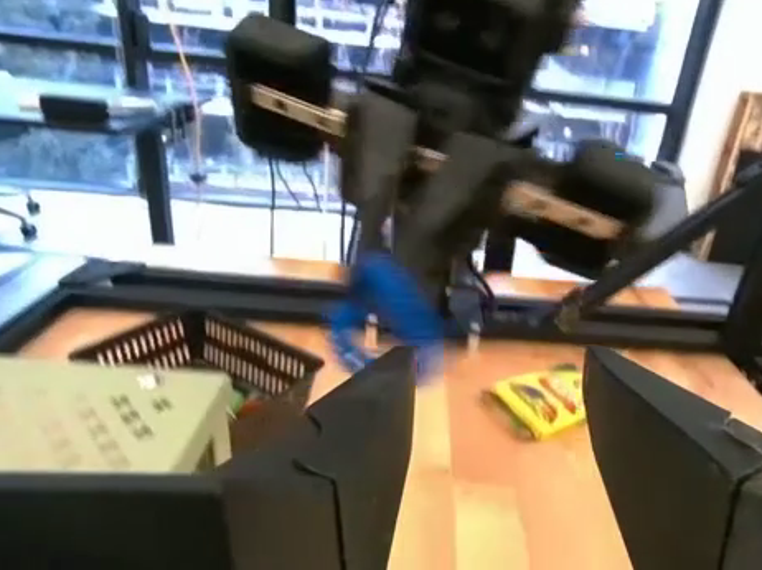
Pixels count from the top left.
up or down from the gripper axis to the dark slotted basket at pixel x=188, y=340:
down
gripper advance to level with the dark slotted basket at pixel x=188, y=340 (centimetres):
33
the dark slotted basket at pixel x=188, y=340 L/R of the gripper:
left
